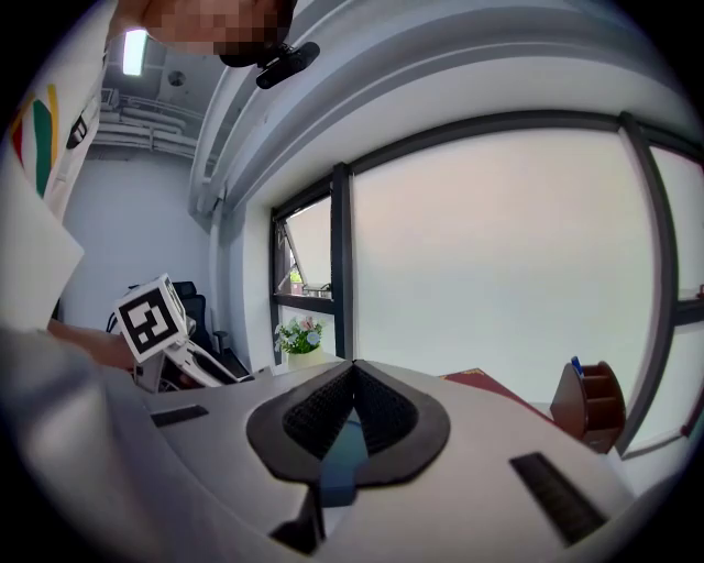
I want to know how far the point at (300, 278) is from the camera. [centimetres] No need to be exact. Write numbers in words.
One hundred fifty centimetres.
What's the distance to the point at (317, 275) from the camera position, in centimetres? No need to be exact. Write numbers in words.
One hundred thirty-one centimetres.
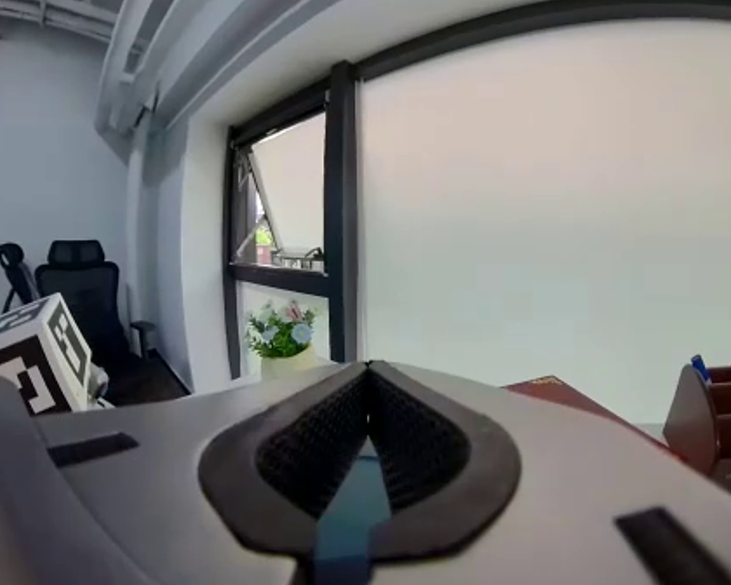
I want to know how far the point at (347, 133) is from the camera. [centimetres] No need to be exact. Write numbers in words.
Eighty-four centimetres.
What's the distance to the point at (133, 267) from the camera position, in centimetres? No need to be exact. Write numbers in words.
One hundred fifty centimetres.
